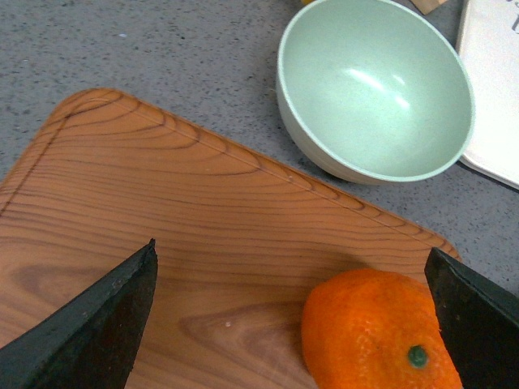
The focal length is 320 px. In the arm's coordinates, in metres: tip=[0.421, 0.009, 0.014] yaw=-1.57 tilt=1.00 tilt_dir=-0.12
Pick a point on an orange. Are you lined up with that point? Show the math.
Orange: pixel (370, 327)
Where the gripper would land if it went straight down: (241, 306)
Error right in the picture ≈ 0.045 m
Error up in the picture ≈ -0.016 m
Picture right, in the arm's axes = (cos(yaw), sin(yaw)) = (cos(-1.57), sin(-1.57)) = (0.001, -1.000)
Picture up, in the arm's axes = (-sin(yaw), cos(yaw)) = (1.000, 0.001)
Move = error right * picture right + error up * picture up = 0.045 * (0.001, -1.000) + (-0.016) * (1.000, 0.001) = (-0.016, -0.045) m
New position = tip + move = (0.421, 0.009) + (-0.016, -0.045) = (0.405, -0.036) m
Length of the move = sqrt((-0.016)^2 + (-0.045)^2) = 0.048 m
Lined up (within 0.02 m)? 0.048 >= 0.02, so no
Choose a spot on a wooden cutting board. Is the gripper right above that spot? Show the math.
Wooden cutting board: pixel (116, 173)
Where the gripper would land if it went straight down: (241, 306)
Error right in the picture ≈ -0.083 m
Error up in the picture ≈ 0.073 m
Picture right, in the arm's axes = (cos(yaw), sin(yaw)) = (cos(-1.57), sin(-1.57)) = (0.001, -1.000)
Picture up, in the arm's axes = (-sin(yaw), cos(yaw)) = (1.000, 0.001)
Move = error right * picture right + error up * picture up = -0.083 * (0.001, -1.000) + 0.073 * (1.000, 0.001) = (0.073, 0.083) m
New position = tip + move = (0.421, 0.009) + (0.073, 0.083) = (0.494, 0.092) m
Length of the move = sqrt(0.073^2 + 0.083^2) = 0.111 m
Lined up (within 0.02 m)? 0.111 >= 0.02, so no
